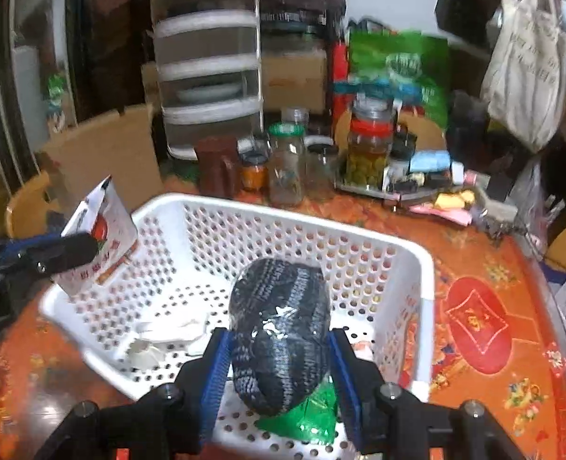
camera to the white perforated basket at 418,266 distance pls
Measure in m.
approx. 0.227 m
Is it the case that point 232,240 is closer to the camera than point 94,300?
no
Which one is farther, camera-wise: point 127,145 or the green packet at 309,417?
point 127,145
From the camera's point of view, is point 361,318 more than 0.1 m away?
yes
